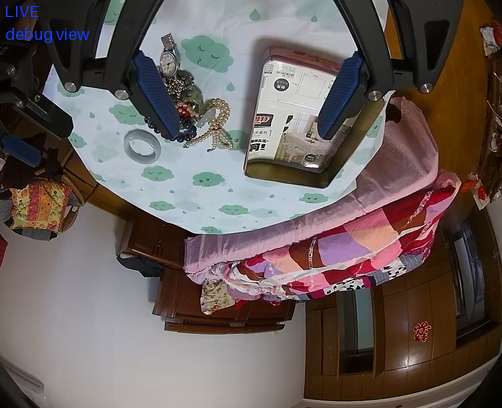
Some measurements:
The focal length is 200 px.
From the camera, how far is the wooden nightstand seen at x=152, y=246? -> Somewhere near 1498 millimeters.
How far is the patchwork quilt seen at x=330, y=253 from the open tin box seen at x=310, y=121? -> Straight line: 818 millimeters.
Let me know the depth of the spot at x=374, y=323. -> It's about 2100 millimeters away.
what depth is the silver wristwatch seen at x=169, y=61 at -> 182 millimeters.
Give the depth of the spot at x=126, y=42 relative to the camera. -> Depth: 38 millimeters.
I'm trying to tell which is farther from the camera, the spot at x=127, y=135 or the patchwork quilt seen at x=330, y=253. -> the patchwork quilt seen at x=330, y=253
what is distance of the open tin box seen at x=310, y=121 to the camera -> Looks like 269 millimeters.
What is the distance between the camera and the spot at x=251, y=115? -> I'd say 270 millimeters.
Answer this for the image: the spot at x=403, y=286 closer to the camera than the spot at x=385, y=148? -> no
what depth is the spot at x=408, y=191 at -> Close to 646 millimeters.
